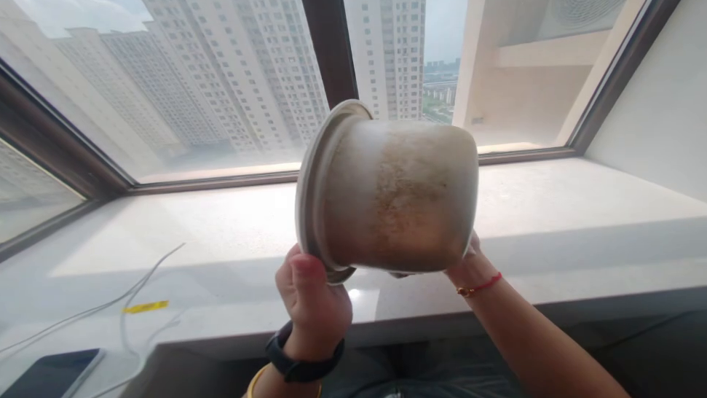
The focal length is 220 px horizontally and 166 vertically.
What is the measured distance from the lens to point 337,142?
16.7 centimetres

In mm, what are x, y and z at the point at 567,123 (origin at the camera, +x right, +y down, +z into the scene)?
(724, -335, 663)

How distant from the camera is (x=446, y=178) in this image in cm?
13.9

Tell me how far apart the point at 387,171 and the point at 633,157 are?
0.826 meters

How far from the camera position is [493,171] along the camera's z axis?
0.609 m

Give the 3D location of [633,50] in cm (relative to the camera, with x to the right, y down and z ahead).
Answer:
(64.6, -45.1, 42.0)

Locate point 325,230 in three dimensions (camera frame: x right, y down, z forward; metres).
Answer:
(-0.019, 0.030, 0.167)

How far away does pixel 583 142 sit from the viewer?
1.970ft

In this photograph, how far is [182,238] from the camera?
0.568 metres

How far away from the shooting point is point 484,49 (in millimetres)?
1010

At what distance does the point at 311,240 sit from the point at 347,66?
20.92 inches

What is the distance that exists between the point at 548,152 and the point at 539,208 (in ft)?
1.203

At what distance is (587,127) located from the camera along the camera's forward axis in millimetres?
573

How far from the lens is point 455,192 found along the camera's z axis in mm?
140

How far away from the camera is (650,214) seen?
413 millimetres
